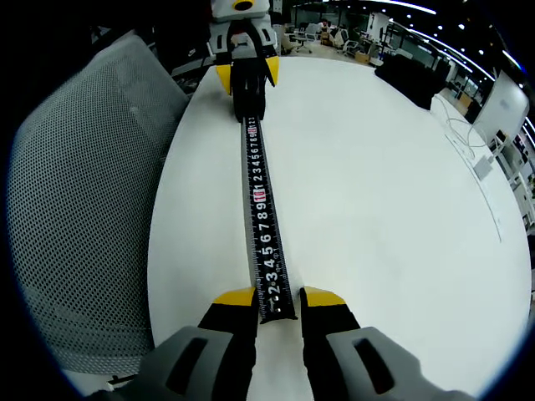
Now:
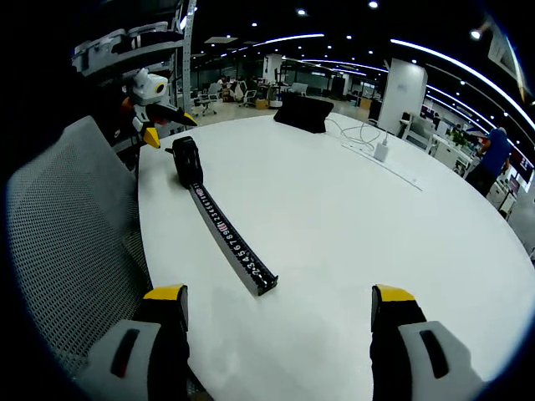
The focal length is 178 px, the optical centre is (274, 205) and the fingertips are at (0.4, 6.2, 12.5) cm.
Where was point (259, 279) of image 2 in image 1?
[271, 304]
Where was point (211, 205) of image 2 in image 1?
[259, 155]
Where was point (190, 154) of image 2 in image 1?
[250, 77]
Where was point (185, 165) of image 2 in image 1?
[243, 91]
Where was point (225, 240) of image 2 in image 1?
[253, 217]
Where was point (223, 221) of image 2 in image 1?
[265, 186]
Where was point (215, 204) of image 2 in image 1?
[264, 154]
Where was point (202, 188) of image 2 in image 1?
[258, 126]
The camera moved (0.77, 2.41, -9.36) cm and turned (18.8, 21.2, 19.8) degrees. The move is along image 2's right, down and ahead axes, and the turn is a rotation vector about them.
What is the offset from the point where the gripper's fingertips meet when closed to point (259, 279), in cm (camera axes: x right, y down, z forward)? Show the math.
Same point in image 1: (271, 304)
Lens distortion: noticeable, but triangulation still works here
Without the rotation = (271, 304) rotated by (-18.8, -21.2, -19.8) degrees = (251, 415)
Disparity in y = 415 − 279 = 136 px
Pixels from centre = 415 − 205 = 210 px
Depth = (focal length × move down − pixels from centre × move ahead) / disparity = (178 × 2.41 − 210 × (-9.36)) / 136 = (428.98 − (-1965.6)) / 136 = 2394.58 / 136 = 17.6 cm
Right of the camera ≈ -1.5 cm
Down from the camera ≈ 7.8 cm
Offset = (right, down, depth) − fingertips = (-1.5, 7.8, 17.6) − (0.4, 6.2, 12.5) = (-1.9, 1.6, 5.1) cm
Between the fingers? no
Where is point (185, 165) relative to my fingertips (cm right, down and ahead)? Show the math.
Same point in image 1: (243, 91)
Lens distortion: noticeable, but triangulation still works here
Without the rotation = (243, 91) rotated by (-18.8, -21.2, -19.8) degrees = (147, 177)
Disparity in x = 147 − 185 = -38 px
Pixels from centre = 147 − 274 = -127 px
Depth = (focal length × move right − pixels from centre × move ahead) / disparity = (178 × 0.77 − (-127) × (-9.36)) / (-38) = (137.06 − 1188.72) / (-38) = -1051.66 / (-38) = 27.7 cm
Right of the camera ≈ -15.5 cm
Down from the camera ≈ -6.9 cm
Offset = (right, down, depth) − fingertips = (-15.5, -6.9, 27.7) − (0.4, 6.2, 12.5) = (-15.9, -13.1, 15.2) cm
Between the fingers? no
